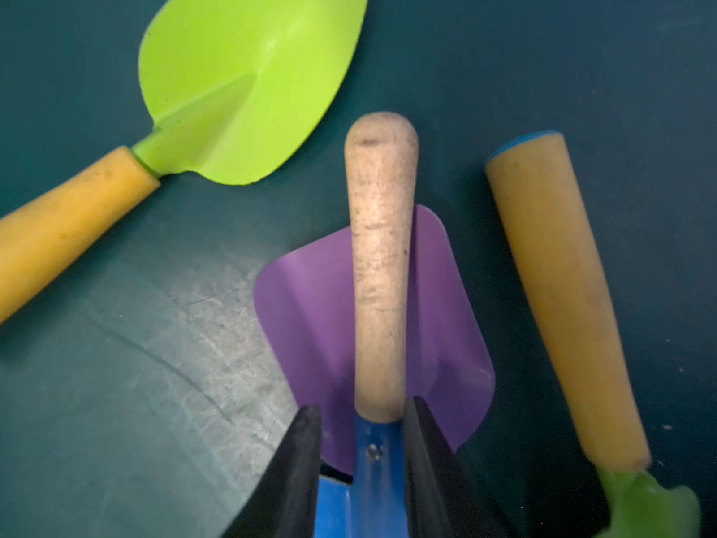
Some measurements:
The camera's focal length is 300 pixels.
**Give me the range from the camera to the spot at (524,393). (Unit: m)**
From the viewpoint of this photo, the spot at (524,393) is 0.124 meters away.

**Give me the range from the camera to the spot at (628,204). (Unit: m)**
From the viewpoint of this photo, the spot at (628,204) is 0.123 meters away.

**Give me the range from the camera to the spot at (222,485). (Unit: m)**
From the viewpoint of this photo, the spot at (222,485) is 0.121 meters away.

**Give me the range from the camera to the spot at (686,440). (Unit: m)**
From the viewpoint of this photo, the spot at (686,440) is 0.126 meters away.

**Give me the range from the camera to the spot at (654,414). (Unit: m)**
From the viewpoint of this photo, the spot at (654,414) is 0.126 meters away.

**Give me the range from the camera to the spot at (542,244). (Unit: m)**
From the viewpoint of this photo, the spot at (542,244) is 0.098 meters away.

